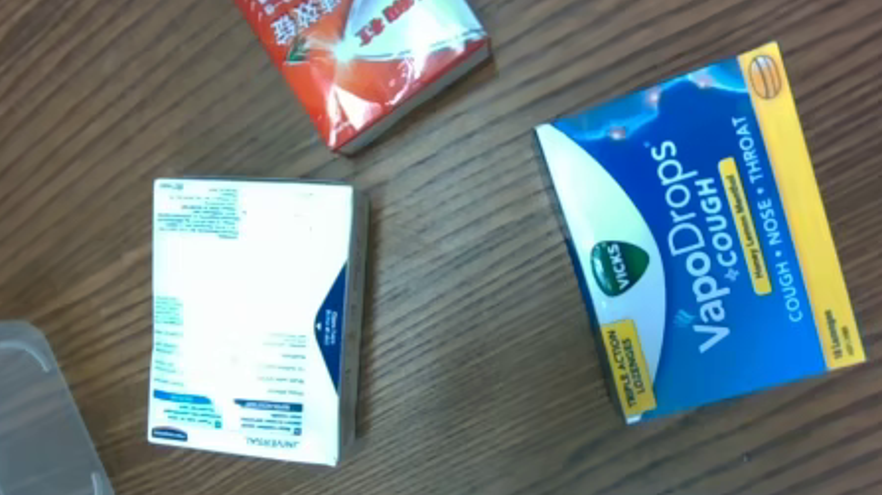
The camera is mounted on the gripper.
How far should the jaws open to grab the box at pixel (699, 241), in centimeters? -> 8.1 cm
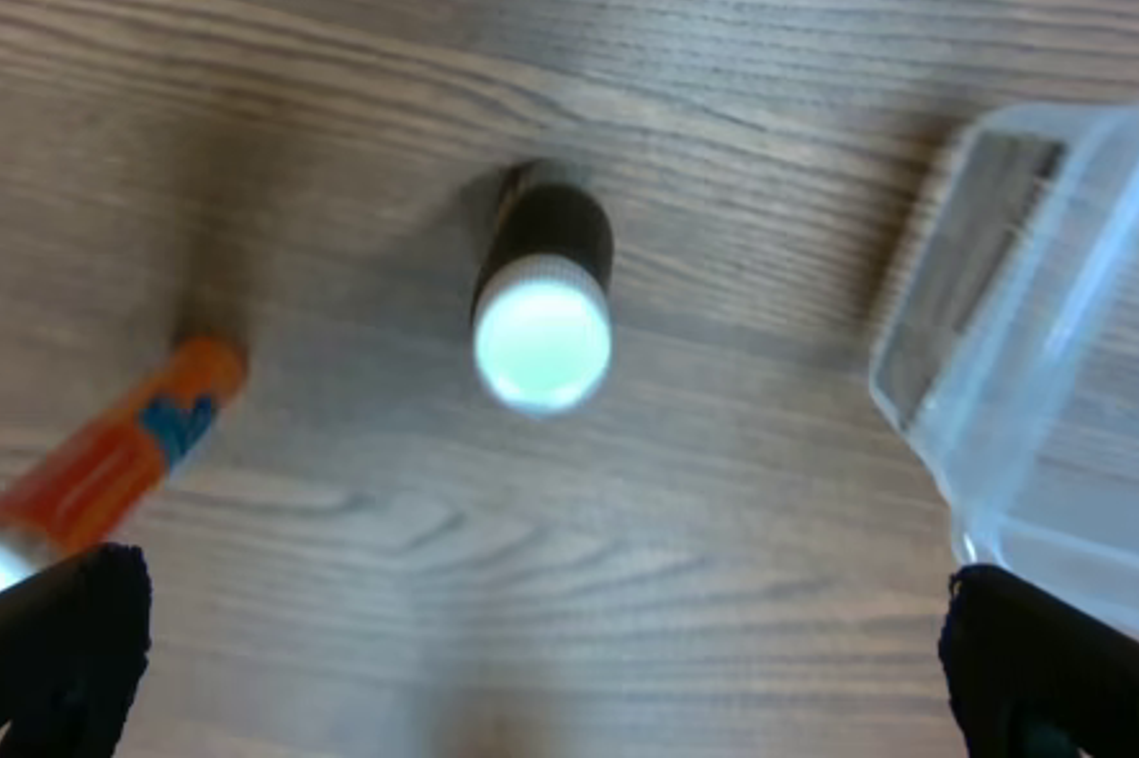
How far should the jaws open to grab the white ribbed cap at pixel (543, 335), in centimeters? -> 2.9 cm
